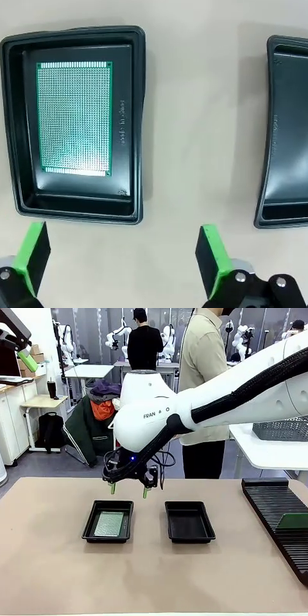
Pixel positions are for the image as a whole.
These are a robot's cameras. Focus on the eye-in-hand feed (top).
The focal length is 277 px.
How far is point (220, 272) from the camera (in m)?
0.097
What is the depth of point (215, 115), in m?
0.263
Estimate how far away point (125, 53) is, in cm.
25.6
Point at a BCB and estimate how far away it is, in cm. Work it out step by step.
Position in the image: (75, 119)
Endpoints: (74, 62), (74, 173)
Size in pixels = 173 - 62 = 111 px
True size ≈ 11.9 cm
Depth = focal length · true size / size in pixels = 277 · 11.9 / 111 = 29.7 cm
